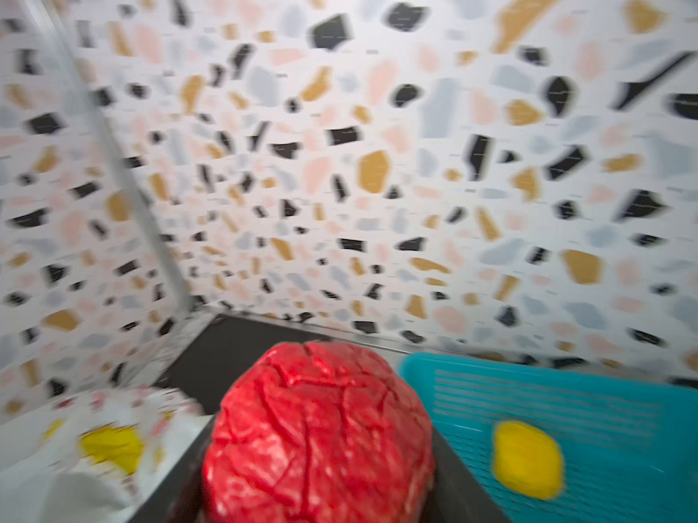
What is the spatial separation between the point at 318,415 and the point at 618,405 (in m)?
0.477

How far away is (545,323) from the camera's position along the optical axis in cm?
50.0

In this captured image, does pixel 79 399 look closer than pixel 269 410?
No

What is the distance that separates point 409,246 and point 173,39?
0.510 metres

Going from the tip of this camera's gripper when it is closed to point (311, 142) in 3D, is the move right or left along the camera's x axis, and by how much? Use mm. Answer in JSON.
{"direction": "left", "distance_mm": 54}

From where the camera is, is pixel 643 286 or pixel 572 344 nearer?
pixel 643 286

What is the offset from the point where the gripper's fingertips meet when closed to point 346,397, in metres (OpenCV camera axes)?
(0.008, -0.019, -0.022)

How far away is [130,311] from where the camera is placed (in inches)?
26.42

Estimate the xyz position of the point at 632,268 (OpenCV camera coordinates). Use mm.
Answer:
(364, 8, 420)

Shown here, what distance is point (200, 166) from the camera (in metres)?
0.574

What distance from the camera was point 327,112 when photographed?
445 mm

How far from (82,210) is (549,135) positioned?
823 millimetres

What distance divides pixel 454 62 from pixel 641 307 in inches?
15.52

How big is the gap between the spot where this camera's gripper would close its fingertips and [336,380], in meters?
0.028

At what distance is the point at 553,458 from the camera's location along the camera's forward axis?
1.205ft

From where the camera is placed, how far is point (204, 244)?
2.254 ft

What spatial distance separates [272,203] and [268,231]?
0.211ft

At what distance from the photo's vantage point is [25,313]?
0.490 metres

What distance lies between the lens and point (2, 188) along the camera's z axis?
45.0 cm

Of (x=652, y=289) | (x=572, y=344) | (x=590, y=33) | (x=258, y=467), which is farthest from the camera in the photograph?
(x=572, y=344)

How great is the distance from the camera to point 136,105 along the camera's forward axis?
54.7cm

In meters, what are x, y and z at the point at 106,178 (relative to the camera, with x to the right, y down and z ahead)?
(-0.542, -0.174, 0.600)

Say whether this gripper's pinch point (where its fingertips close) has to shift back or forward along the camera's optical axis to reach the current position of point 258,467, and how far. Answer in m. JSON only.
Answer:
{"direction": "back", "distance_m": 0.034}

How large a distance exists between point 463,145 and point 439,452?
1.338 ft

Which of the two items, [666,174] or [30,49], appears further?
[30,49]

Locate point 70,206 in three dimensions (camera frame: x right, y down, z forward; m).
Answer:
(-0.569, -0.106, 0.542)

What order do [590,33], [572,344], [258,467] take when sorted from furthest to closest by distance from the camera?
1. [572,344]
2. [590,33]
3. [258,467]
